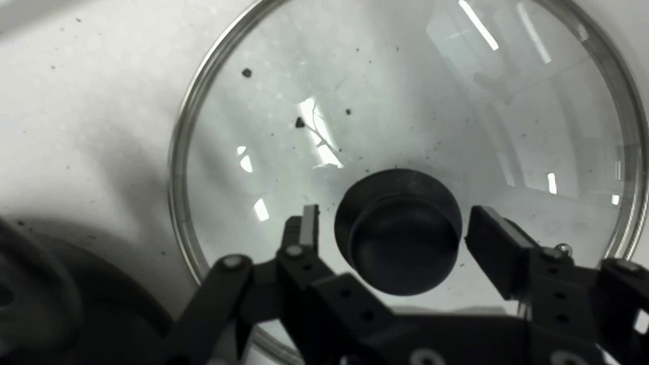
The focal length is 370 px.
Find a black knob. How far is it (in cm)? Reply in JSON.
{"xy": [397, 224], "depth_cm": 16.5}
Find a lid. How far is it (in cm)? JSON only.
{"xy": [474, 93], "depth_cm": 19.0}
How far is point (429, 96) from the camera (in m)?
0.193
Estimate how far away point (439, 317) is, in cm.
9.6
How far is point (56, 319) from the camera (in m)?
0.126
